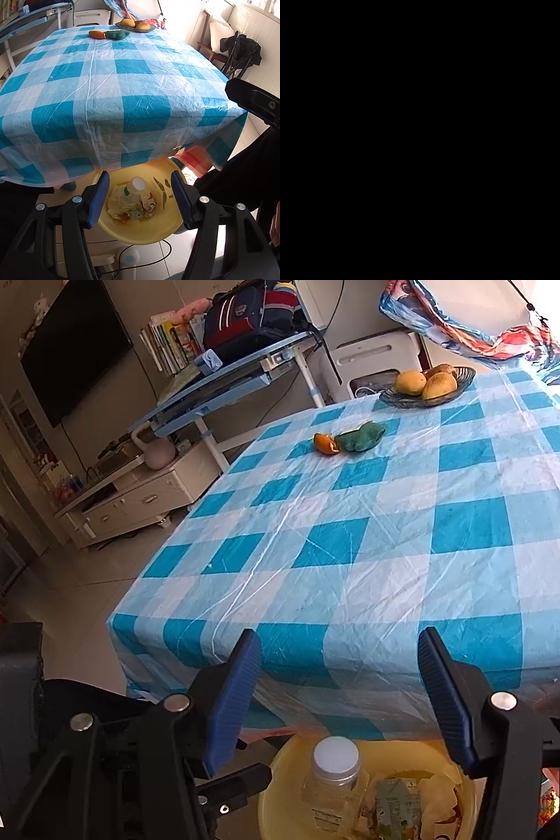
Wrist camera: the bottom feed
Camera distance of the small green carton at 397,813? 34.0 centimetres from the camera.
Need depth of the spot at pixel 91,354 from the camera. Roughly 156.2 centimetres.
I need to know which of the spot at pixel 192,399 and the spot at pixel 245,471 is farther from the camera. The spot at pixel 192,399 is farther.
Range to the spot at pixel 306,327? Somewhere near 95.1 centimetres.
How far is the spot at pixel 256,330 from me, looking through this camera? Estimated at 87.0 centimetres.
